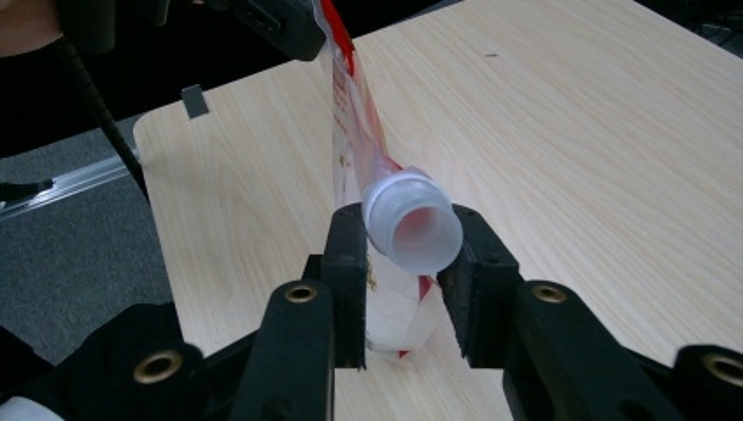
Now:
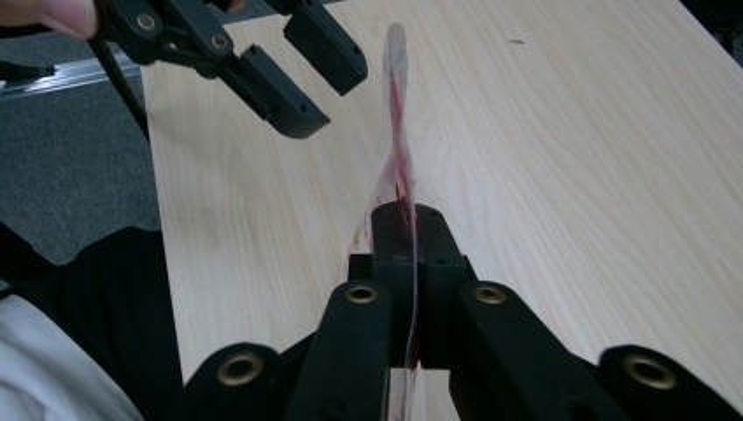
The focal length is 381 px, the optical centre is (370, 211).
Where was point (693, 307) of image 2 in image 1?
out of view
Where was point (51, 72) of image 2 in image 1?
[49, 185]
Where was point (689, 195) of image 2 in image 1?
[703, 158]
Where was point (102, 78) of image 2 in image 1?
[99, 181]
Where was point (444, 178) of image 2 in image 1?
[453, 185]
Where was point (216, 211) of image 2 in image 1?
[225, 259]
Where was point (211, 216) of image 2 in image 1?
[221, 265]
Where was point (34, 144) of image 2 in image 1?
[34, 257]
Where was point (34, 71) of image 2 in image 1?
[32, 187]
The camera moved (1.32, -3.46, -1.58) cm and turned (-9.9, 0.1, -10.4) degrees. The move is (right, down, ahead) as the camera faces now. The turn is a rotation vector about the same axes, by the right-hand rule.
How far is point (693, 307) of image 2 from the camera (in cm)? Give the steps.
Match in image 1: out of view, so can't triangulate
Depth: about 29.7 cm
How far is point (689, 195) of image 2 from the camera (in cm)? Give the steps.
Match in image 1: (703, 158)
Lens distortion: small
Without the rotation = (703, 158) rotated by (9.9, -0.1, 10.4) degrees = (721, 153)
Parallax in y = 153 - 195 = -42 px
Pixels from centre = 153 - 211 = -58 px
Depth = (focal length * move down - pixels from centre * move ahead) / parallax = (381 * (-3.46) - (-58) * (-1.58)) / (-42) = (-1318.26 - 91.64) / (-42) = -1409.9 / (-42) = 33.6 cm
